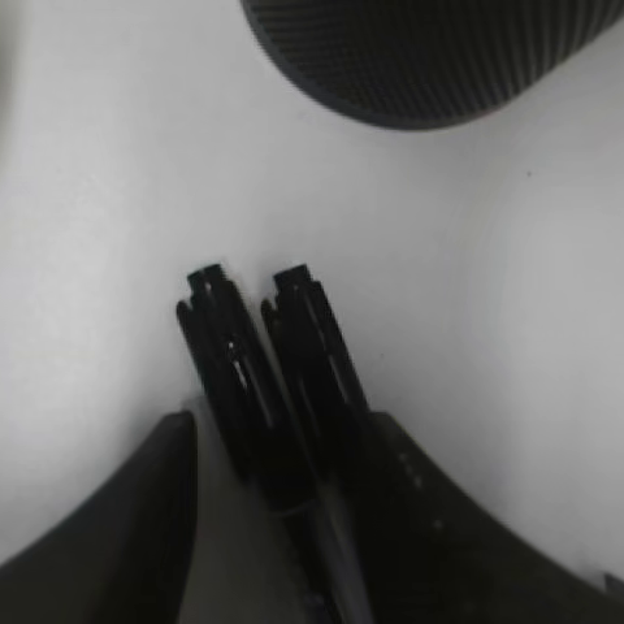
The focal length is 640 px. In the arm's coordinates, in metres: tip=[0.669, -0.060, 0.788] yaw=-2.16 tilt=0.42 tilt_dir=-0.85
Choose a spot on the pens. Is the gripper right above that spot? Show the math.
Pens: at (235, 377)
Spot straight below the gripper: (275, 477)
Offset right in the picture: about -0.007 m
Offset up in the picture: about 0.018 m
Picture right, in the arm's axes = (cos(yaw), sin(yaw)) = (cos(-2.16), sin(-2.16)) = (-0.556, -0.831)
Picture up, in the arm's axes = (-sin(yaw), cos(yaw)) = (0.831, -0.556)
Move = offset right * picture right + offset up * picture up = -0.007 * (-0.556, -0.831) + 0.018 * (0.831, -0.556) = (0.019, -0.004) m
New position = tip + move = (0.669, -0.060) + (0.019, -0.004) = (0.688, -0.064) m
Length of the move = sqrt(0.019^2 + (-0.004)^2) = 0.019 m
Lined up (within 0.02 m)? 0.019 < 0.02, so yes
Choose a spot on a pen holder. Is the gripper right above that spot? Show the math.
Pen holder: at (443, 52)
Spot straight below the gripper: (275, 477)
Offset right in the picture: about 0.024 m
Offset up in the picture: about 0.072 m
Picture right, in the arm's axes = (cos(yaw), sin(yaw)) = (cos(-2.16), sin(-2.16)) = (-0.556, -0.831)
Picture up, in the arm's axes = (-sin(yaw), cos(yaw)) = (0.831, -0.556)
Move = offset right * picture right + offset up * picture up = 0.024 * (-0.556, -0.831) + 0.072 * (0.831, -0.556) = (0.046, -0.060) m
New position = tip + move = (0.669, -0.060) + (0.046, -0.060) = (0.715, -0.120) m
Length of the move = sqrt(0.046^2 + (-0.060)^2) = 0.076 m
Lined up (within 0.02 m)? 0.076 >= 0.02, so no
